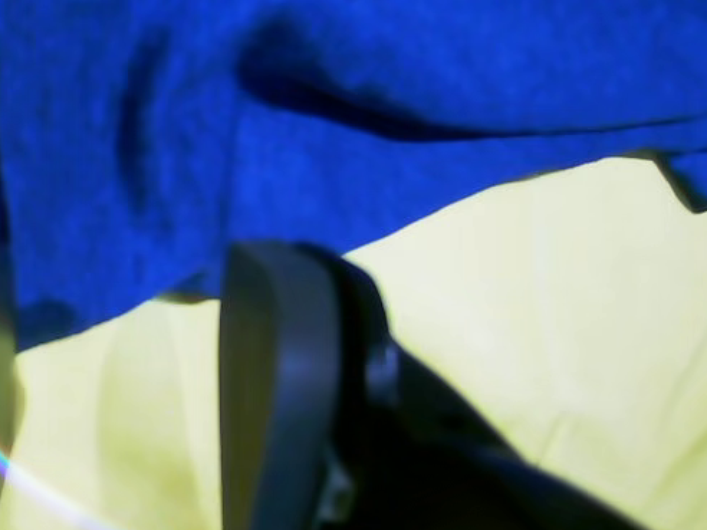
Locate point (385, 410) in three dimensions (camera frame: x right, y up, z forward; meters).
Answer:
(0.003, -0.016, 0.087)

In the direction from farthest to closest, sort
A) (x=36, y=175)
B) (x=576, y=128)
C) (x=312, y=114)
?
1. (x=576, y=128)
2. (x=312, y=114)
3. (x=36, y=175)

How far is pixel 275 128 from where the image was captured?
0.626 ft

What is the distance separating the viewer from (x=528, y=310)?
28.9cm

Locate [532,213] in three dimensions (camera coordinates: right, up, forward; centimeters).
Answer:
(5.7, 1.6, 29.2)

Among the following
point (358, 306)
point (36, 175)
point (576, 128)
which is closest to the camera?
point (358, 306)

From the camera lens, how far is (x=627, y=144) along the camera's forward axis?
0.34 metres

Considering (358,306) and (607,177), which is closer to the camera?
(358,306)

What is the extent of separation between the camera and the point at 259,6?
0.17 metres

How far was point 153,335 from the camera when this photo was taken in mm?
166

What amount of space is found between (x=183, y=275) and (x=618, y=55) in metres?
0.22

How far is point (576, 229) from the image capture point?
31.5 centimetres

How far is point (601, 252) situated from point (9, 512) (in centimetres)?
25.3

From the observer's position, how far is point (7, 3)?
0.387 feet

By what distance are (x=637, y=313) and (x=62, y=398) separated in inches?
10.54

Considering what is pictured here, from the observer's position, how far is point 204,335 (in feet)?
0.58

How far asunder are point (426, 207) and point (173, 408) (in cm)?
10.1

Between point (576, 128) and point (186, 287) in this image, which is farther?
point (576, 128)

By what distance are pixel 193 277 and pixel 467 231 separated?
0.380ft

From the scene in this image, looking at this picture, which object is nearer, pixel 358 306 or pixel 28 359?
pixel 358 306

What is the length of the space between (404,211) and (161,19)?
0.10 meters

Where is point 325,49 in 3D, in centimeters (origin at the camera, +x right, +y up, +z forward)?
(-0.8, 5.0, 19.2)

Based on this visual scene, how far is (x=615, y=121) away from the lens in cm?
32.1
